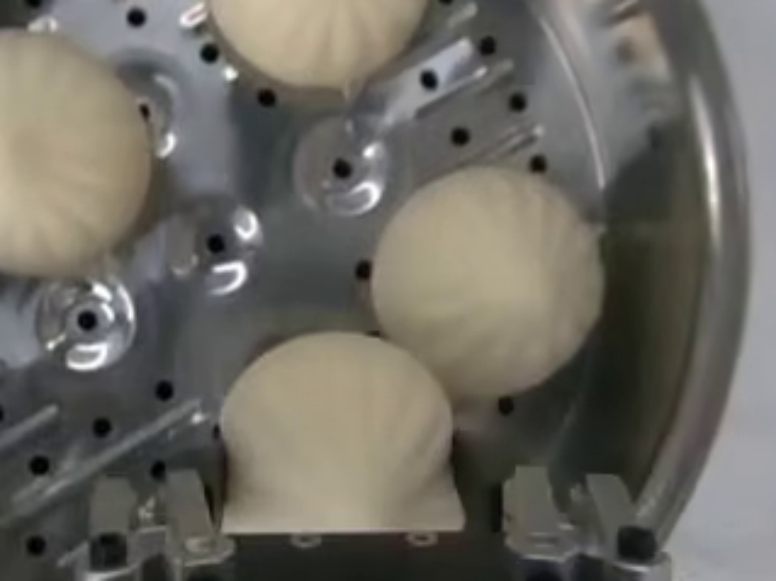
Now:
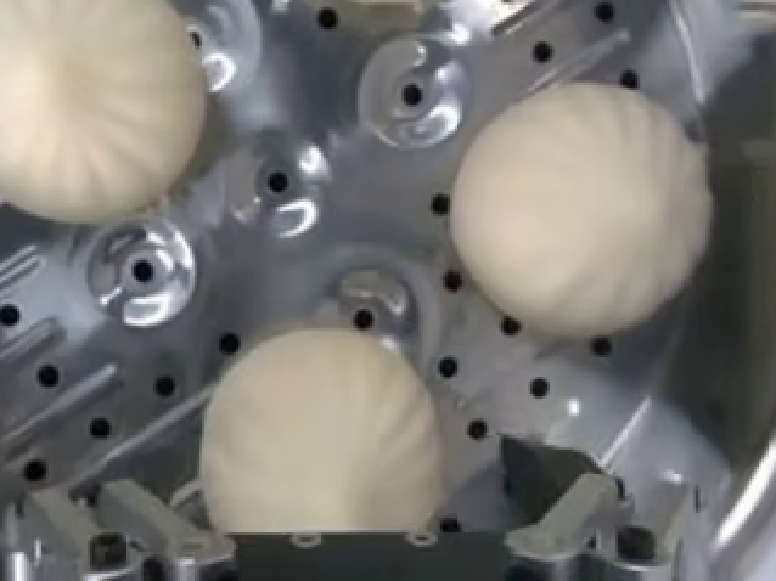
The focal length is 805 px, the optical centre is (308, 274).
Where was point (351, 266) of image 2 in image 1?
[278, 323]
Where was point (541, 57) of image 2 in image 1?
[459, 140]
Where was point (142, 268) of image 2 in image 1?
[86, 318]
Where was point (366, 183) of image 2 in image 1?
[296, 247]
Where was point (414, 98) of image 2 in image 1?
[344, 171]
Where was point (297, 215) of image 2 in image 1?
[230, 275]
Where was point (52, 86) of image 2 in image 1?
[8, 152]
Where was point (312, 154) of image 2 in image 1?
[248, 219]
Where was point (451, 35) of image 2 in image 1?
[378, 117]
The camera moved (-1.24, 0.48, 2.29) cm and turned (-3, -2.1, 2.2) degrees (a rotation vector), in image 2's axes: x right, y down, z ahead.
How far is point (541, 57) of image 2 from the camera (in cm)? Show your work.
Same point in image 1: (459, 140)
Lens distortion: small
With the camera's turn undone = (459, 140) rotated by (3, 2.1, -2.2) degrees = (485, 89)
Parallax in x = 485 - 541 = -56 px
Pixels from centre = 485 - 308 = 177 px
Depth = (focal length * move right - pixels from centre * move ahead) / parallax = (805 * (-1.24) - 177 * 2.29) / (-56) = (-998.2 - 405.33) / (-56) = -1403.53 / (-56) = 25.1 cm
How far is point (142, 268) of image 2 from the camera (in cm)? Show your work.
Same point in image 1: (86, 318)
Lens distortion: small
With the camera's turn undone = (86, 318) rotated by (3, 2.1, -2.2) degrees = (119, 283)
Parallax in x = 119 - 142 = -23 px
Pixels from centre = 119 - 308 = -189 px
Depth = (focal length * move right - pixels from centre * move ahead) / parallax = (805 * (-1.24) - (-189) * 2.29) / (-23) = (-998.2 - (-432.81)) / (-23) = -565.39 / (-23) = 24.6 cm
